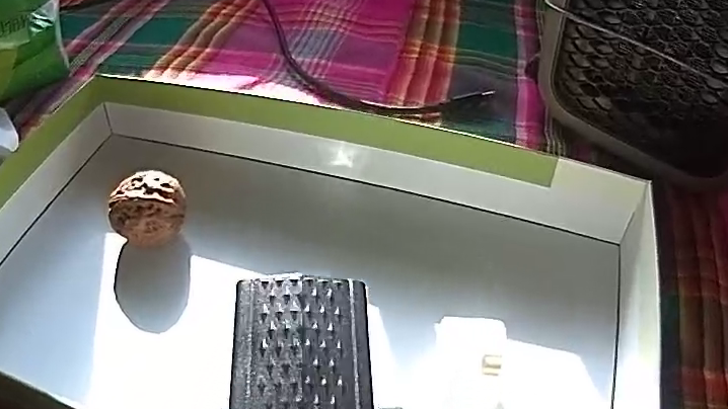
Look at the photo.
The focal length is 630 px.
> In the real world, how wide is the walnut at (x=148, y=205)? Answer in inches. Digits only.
1.2
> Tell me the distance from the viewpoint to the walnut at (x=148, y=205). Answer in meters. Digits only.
0.225
